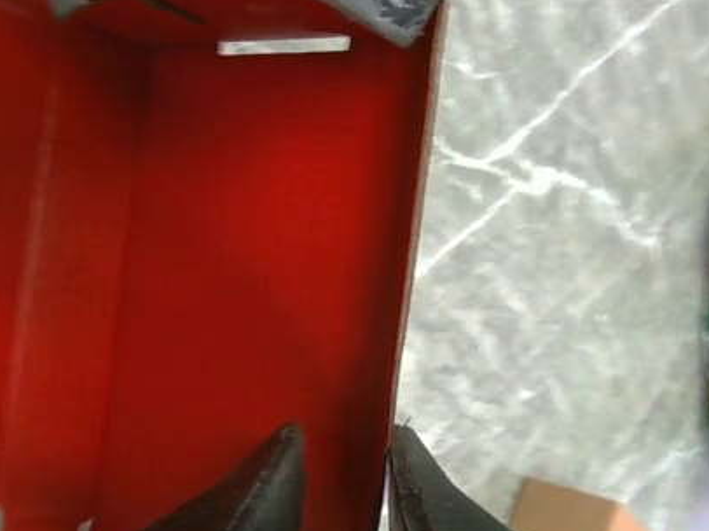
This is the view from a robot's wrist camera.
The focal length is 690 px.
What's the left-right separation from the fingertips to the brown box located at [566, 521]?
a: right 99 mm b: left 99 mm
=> a
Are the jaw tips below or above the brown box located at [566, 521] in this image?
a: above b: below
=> a
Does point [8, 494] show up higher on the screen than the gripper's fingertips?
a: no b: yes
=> a
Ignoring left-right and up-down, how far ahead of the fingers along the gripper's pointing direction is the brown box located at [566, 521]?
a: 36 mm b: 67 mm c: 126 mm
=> b
